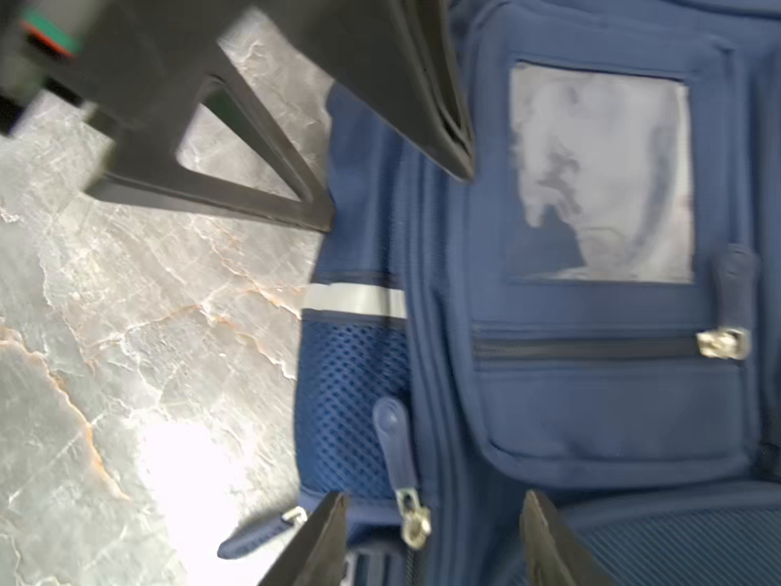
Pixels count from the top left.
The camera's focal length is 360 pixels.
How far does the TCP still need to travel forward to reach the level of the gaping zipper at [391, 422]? Around 1.0 in.
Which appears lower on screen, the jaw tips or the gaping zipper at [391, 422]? The jaw tips.
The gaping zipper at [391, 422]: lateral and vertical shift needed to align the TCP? 0.4 in to the left / 0.2 in up.
